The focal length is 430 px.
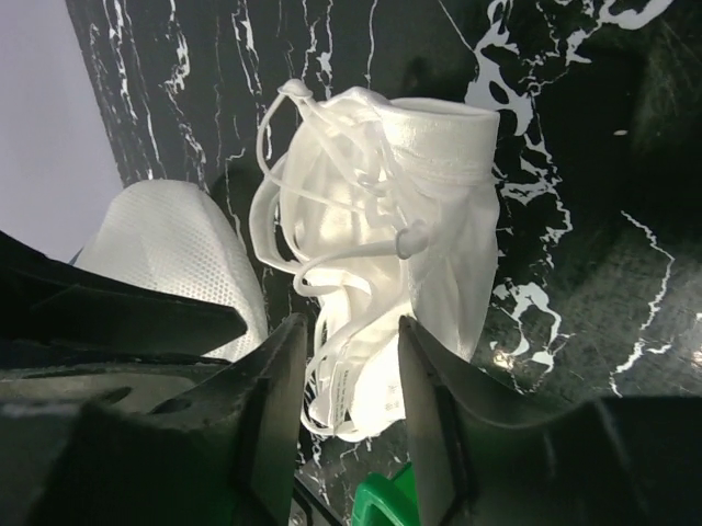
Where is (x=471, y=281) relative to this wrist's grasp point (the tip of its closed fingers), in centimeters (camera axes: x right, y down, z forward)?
(4.5, -1.4, 1.1)

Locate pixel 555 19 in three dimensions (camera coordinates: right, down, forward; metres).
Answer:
(0.062, -0.077, 0.131)

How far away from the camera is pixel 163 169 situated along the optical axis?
42.6cm

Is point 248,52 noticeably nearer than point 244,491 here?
No

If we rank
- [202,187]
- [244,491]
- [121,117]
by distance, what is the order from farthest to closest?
[121,117] → [202,187] → [244,491]

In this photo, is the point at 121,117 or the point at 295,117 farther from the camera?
the point at 121,117

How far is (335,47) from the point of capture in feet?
0.657

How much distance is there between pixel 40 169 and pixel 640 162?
606 millimetres

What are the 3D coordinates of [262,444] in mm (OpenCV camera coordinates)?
(-17, 32, 78)

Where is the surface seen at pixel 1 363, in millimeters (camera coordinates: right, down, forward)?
(-101, 27, 121)

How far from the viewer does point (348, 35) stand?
0.629ft

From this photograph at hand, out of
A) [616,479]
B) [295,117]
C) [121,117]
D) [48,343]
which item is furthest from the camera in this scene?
[121,117]

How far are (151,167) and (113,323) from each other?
0.327 m

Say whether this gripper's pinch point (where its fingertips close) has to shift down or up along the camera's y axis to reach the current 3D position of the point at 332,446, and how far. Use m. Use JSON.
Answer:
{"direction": "down", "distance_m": 0.149}

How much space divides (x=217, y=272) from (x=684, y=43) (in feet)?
0.878

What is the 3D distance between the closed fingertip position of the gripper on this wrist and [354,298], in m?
0.034

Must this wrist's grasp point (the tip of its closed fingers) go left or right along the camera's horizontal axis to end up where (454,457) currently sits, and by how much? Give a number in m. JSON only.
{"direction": "right", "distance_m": 0.017}

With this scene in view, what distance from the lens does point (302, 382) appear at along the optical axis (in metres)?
0.131

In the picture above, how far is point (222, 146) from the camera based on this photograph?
319 millimetres

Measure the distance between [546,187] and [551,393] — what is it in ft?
0.312

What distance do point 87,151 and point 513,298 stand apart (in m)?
0.556

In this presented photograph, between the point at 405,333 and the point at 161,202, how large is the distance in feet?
0.865

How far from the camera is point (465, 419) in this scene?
62mm

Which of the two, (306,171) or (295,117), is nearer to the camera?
(306,171)

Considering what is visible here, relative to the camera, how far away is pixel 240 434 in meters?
0.065

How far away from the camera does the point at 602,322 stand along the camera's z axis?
0.160 metres

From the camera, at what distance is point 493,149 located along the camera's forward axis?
139 millimetres
